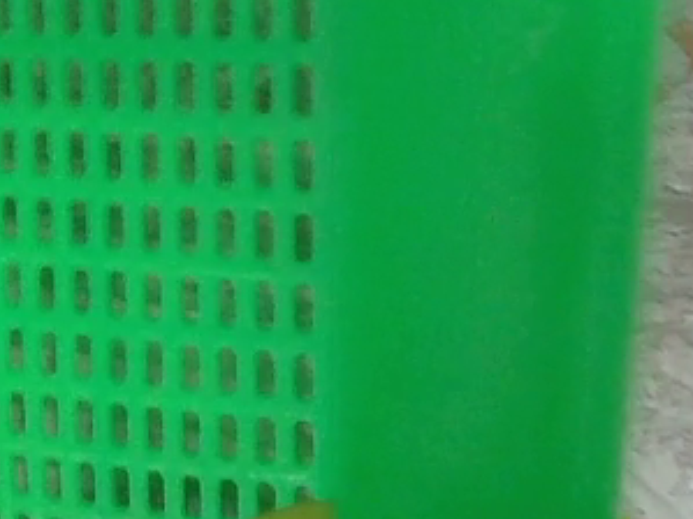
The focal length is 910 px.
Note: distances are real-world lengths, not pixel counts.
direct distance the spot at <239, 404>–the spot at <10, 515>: 5.1 cm
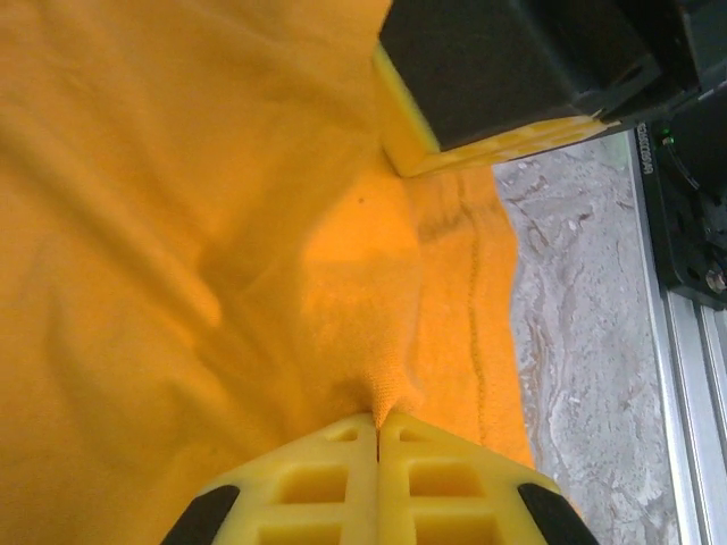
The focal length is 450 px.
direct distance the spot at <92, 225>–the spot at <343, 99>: 10.6 cm
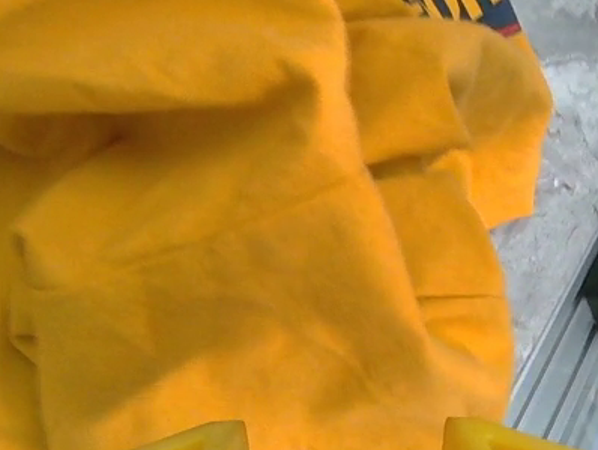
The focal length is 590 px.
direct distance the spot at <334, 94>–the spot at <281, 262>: 3.2 cm
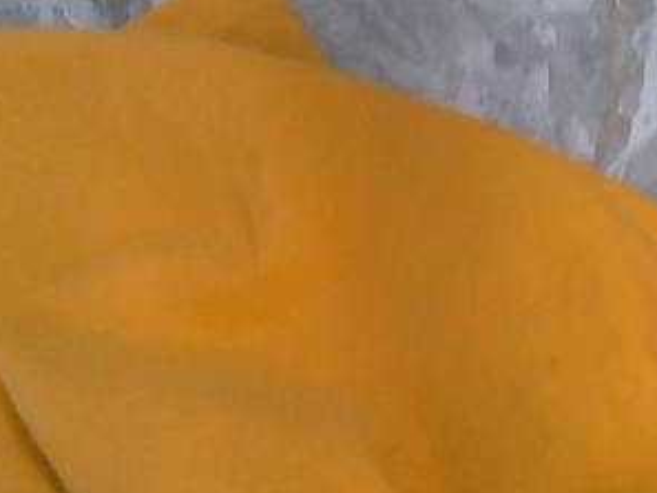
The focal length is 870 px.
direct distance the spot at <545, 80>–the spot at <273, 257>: 9.6 cm
